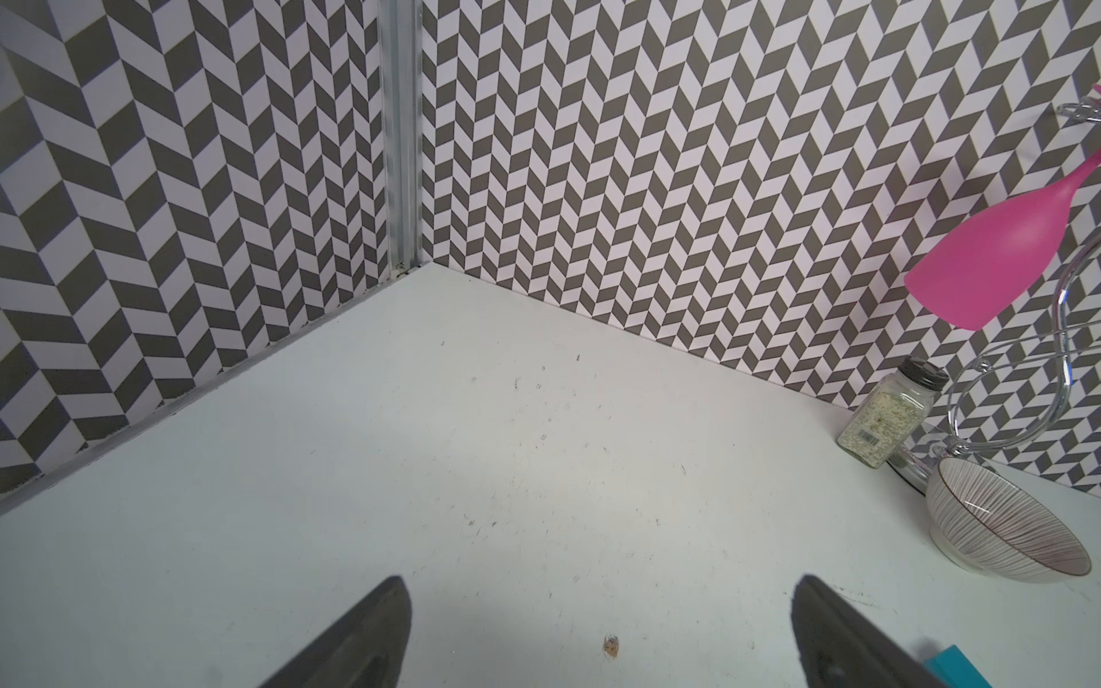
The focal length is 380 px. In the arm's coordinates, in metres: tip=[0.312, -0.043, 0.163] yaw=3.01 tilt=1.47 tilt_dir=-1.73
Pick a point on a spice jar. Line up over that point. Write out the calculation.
Spice jar: at (896, 407)
Spot straight below the gripper: below the picture
Error right in the picture ≈ 0.345 m
Error up in the picture ≈ 0.272 m
Picture right, in the arm's axes = (cos(yaw), sin(yaw)) = (cos(3.01), sin(3.01)) = (-0.991, 0.131)
Picture up, in the arm's axes = (-sin(yaw), cos(yaw)) = (-0.131, -0.991)
Move = error right × picture right + error up × picture up = 0.345 × (-0.991, 0.131) + 0.272 × (-0.131, -0.991) = (-0.378, -0.224) m
Target = tip + move = (0.312, -0.043) + (-0.378, -0.224) = (-0.066, -0.267) m
Length of the move = √((-0.378)² + (-0.224)²) = 0.439 m
Already lined up (within 0.02 m)? 0.439 ≥ 0.02, so no
